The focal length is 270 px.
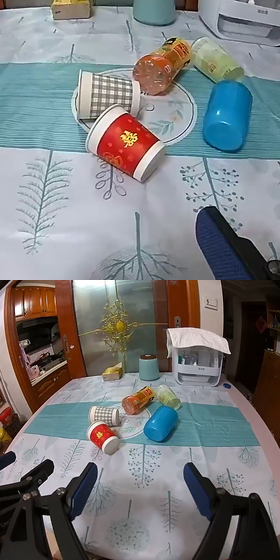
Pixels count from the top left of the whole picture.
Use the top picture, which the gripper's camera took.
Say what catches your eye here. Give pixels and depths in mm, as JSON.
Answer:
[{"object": "tree-patterned tablecloth", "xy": [47, 234], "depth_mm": 268}, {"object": "orange translucent bottle", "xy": [162, 65], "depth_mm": 423}, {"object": "pale green translucent cup", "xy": [216, 60], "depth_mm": 472}, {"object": "blue plastic tumbler", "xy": [228, 116], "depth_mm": 358}, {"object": "grey-checked paper cup", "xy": [108, 97], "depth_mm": 362}]

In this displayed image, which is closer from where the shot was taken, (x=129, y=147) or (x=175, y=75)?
(x=129, y=147)

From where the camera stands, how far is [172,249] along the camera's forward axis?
0.276m

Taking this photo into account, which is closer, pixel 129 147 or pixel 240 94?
pixel 129 147

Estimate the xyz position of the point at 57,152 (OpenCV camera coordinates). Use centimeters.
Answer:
(-10.9, 1.6, 35.0)

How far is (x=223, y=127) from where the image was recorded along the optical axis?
356 millimetres

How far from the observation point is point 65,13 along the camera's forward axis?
65.5cm

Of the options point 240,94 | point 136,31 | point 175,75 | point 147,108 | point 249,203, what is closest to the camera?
point 249,203

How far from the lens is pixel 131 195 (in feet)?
1.040

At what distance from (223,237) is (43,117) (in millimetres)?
356

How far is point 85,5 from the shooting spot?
0.650 metres

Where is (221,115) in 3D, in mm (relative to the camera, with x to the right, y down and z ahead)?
(111, -32, 359)

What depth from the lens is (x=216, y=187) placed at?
34.0 cm

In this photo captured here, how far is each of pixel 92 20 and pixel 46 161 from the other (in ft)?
1.575

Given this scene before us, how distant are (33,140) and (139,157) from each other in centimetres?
15.9

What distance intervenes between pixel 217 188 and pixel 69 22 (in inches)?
22.13

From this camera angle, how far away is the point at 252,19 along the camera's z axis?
1.994 ft

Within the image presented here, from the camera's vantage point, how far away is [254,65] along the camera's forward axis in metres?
0.588
